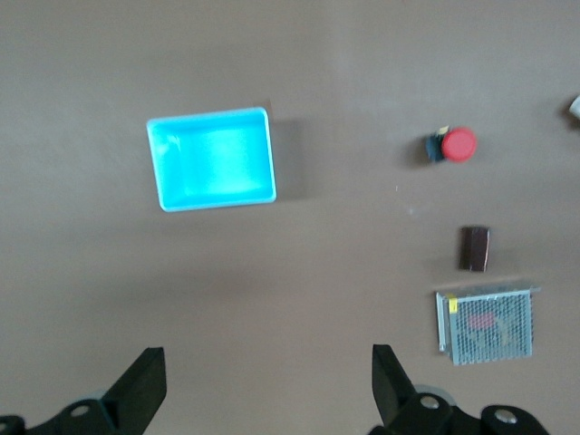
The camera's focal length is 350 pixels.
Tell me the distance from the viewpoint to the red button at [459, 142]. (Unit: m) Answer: 0.401 m
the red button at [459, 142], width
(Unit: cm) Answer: 3.8 cm
